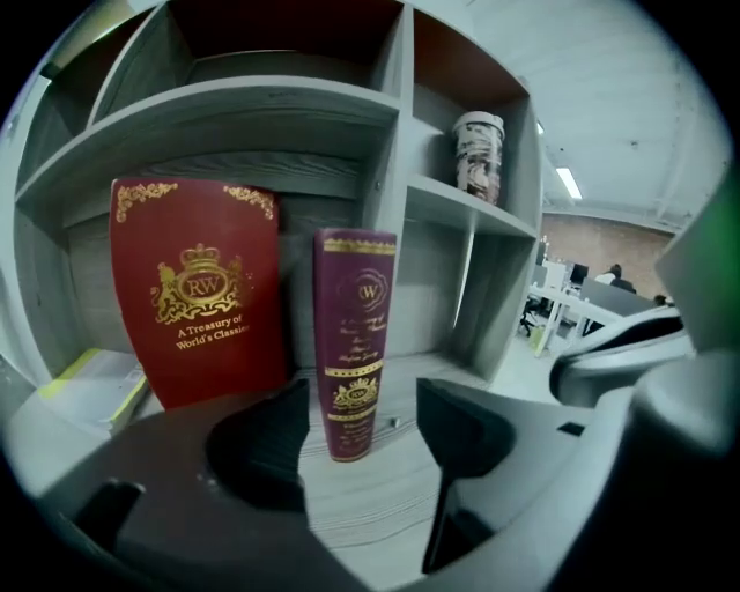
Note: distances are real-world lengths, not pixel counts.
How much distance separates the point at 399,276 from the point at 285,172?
8.98 inches

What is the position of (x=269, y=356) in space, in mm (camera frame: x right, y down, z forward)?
(-131, 80, 205)

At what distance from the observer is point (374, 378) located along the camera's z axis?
11.7 cm

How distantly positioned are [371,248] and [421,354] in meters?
0.329

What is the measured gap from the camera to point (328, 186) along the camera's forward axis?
19.8 centimetres

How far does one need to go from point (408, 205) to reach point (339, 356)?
170 millimetres

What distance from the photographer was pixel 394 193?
116mm

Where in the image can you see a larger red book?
(198,290)

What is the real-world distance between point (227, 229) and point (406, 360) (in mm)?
348

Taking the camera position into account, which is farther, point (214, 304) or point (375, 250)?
point (214, 304)

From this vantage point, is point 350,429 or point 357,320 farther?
point 350,429

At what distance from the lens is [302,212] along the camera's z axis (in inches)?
8.37

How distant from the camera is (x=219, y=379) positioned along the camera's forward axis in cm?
15.2

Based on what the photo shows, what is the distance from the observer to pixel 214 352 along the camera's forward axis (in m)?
0.147

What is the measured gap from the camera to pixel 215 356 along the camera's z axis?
148 mm

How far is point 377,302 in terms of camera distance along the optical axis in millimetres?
101

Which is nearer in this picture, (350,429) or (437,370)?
(350,429)

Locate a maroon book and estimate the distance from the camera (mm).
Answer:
[353, 330], 99 mm

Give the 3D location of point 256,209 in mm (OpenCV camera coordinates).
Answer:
(-117, -89, 151)
